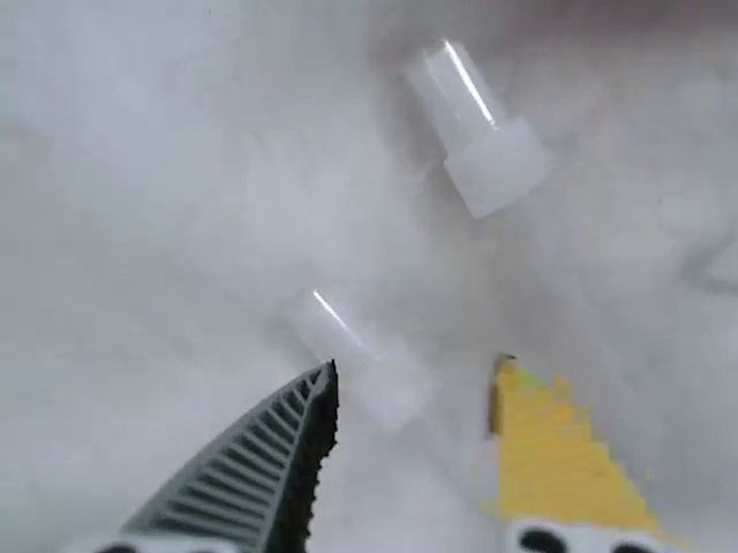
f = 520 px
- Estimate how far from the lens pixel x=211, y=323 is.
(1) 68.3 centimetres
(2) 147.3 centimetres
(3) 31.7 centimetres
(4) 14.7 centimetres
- 4
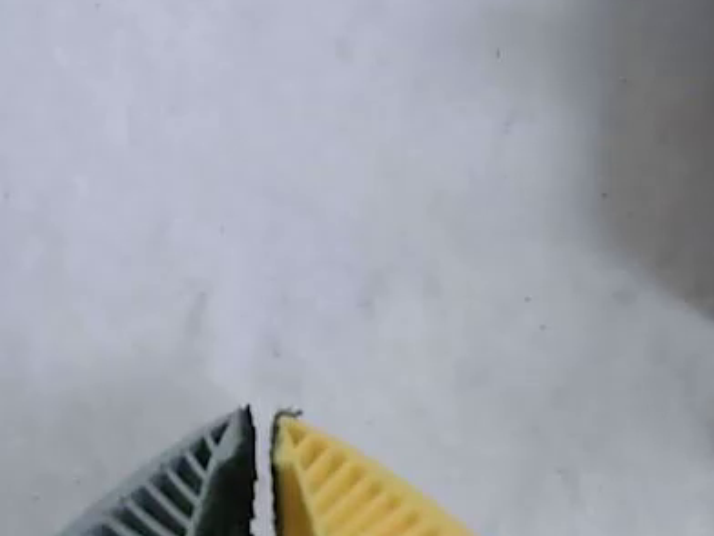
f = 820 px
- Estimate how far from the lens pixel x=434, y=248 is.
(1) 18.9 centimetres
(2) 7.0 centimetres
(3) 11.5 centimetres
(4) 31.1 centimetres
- 1
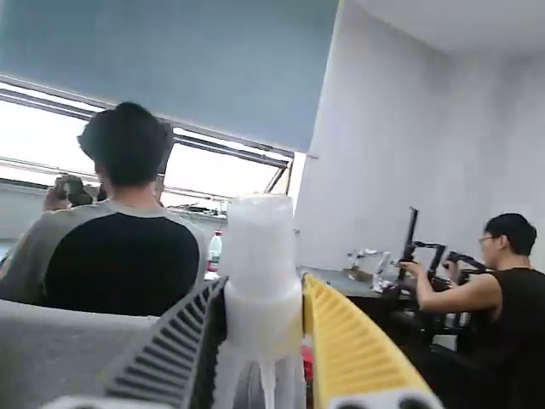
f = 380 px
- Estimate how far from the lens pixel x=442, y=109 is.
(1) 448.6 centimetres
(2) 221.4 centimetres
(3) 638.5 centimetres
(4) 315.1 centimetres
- 4
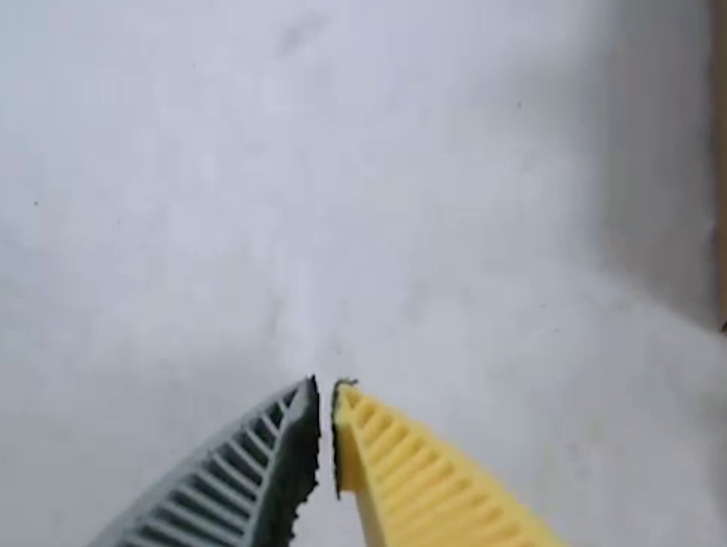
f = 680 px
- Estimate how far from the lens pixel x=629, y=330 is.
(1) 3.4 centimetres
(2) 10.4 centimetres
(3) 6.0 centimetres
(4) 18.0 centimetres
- 4
